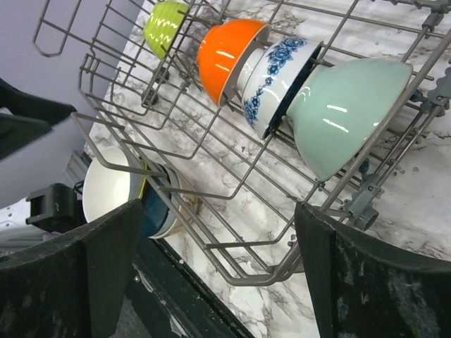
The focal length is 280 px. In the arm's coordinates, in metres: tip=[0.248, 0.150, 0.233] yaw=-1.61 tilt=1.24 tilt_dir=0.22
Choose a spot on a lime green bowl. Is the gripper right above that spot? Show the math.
Lime green bowl: pixel (163, 24)
Going straight down, the gripper lands at: (339, 229)
Gap right in the picture: about -0.201 m
Gap up in the picture: about 0.331 m
Picture right, in the arm's axes = (cos(yaw), sin(yaw)) = (cos(-1.61), sin(-1.61)) = (-0.039, -0.999)
Picture up, in the arm's axes = (-sin(yaw), cos(yaw)) = (0.999, -0.039)
Move = gap right * picture right + gap up * picture up = -0.201 * (-0.039, -0.999) + 0.331 * (0.999, -0.039) = (0.339, 0.188) m
Goal = tip + move = (0.248, 0.150) + (0.339, 0.188) = (0.587, 0.338) m
Length of the move = sqrt(0.339^2 + 0.188^2) = 0.388 m
Lined up (within 0.02 m)? 0.388 >= 0.02, so no
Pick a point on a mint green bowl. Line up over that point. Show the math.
Mint green bowl: pixel (343, 100)
Going straight down, the gripper lands at: (339, 229)
Gap right in the picture: about 0.054 m
Gap up in the picture: about 0.085 m
Picture right, in the arm's axes = (cos(yaw), sin(yaw)) = (cos(-1.61), sin(-1.61)) = (-0.039, -0.999)
Picture up, in the arm's axes = (-sin(yaw), cos(yaw)) = (0.999, -0.039)
Move = gap right * picture right + gap up * picture up = 0.054 * (-0.039, -0.999) + 0.085 * (0.999, -0.039) = (0.083, -0.057) m
Goal = tip + move = (0.248, 0.150) + (0.083, -0.057) = (0.331, 0.093) m
Length of the move = sqrt(0.083^2 + (-0.057)^2) = 0.101 m
Lined up already (within 0.02 m)? 0.101 >= 0.02, so no
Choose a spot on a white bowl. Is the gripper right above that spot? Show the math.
White bowl: pixel (273, 74)
Going straight down, the gripper lands at: (339, 229)
Gap right in the picture: about -0.003 m
Gap up in the picture: about 0.133 m
Picture right, in the arm's axes = (cos(yaw), sin(yaw)) = (cos(-1.61), sin(-1.61)) = (-0.039, -0.999)
Picture up, in the arm's axes = (-sin(yaw), cos(yaw)) = (0.999, -0.039)
Move = gap right * picture right + gap up * picture up = -0.003 * (-0.039, -0.999) + 0.133 * (0.999, -0.039) = (0.133, -0.002) m
Goal = tip + move = (0.248, 0.150) + (0.133, -0.002) = (0.381, 0.148) m
Length of the move = sqrt(0.133^2 + (-0.002)^2) = 0.133 m
Lined up (within 0.02 m)? 0.133 >= 0.02, so no
